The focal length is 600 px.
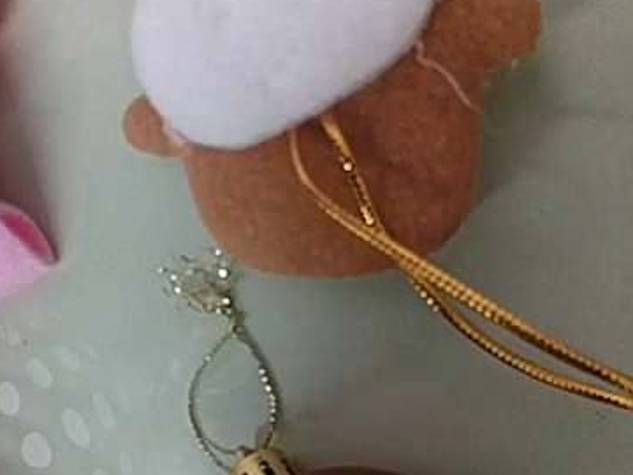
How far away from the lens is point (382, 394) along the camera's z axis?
0.308ft

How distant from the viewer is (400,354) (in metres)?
0.092

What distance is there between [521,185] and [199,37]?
4.9 centimetres

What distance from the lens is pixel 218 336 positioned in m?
0.102

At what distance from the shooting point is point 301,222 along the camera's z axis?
3.19 inches

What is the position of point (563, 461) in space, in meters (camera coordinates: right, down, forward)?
(0.039, 0.035, 0.085)

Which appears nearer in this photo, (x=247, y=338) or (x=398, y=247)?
(x=398, y=247)

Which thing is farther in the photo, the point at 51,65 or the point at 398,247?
the point at 51,65

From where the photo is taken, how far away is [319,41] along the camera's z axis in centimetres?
7.1

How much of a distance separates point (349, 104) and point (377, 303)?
0.032m

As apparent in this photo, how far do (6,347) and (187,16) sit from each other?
3.55 inches

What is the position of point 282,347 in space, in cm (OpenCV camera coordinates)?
(-0.6, 1.8, 9.9)

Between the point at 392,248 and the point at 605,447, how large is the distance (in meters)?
0.049

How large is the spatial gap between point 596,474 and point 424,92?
0.064 metres

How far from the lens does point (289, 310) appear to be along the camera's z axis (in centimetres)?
9.7

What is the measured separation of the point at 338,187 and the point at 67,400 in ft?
0.267

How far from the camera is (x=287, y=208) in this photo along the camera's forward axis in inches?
3.19

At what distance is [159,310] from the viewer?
106 millimetres

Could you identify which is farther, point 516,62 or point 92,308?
point 92,308

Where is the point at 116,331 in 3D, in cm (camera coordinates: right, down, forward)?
(-3.9, 1.8, 11.1)

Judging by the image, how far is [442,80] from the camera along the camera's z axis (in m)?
0.072
